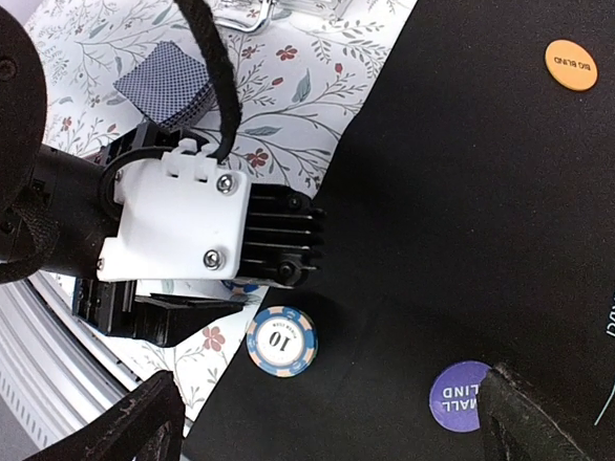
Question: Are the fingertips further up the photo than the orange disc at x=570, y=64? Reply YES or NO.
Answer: NO.

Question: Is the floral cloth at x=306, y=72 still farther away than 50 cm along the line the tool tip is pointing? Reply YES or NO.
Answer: NO.

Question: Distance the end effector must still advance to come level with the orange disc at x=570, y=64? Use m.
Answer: About 0.192 m.

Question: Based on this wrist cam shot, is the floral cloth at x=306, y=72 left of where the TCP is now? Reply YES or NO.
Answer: YES.

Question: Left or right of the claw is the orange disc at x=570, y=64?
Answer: Right.

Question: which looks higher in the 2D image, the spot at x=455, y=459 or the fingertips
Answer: The fingertips.

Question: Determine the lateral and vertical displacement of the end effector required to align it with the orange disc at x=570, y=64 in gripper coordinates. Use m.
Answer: Right: 0.197 m and up: 0.097 m.

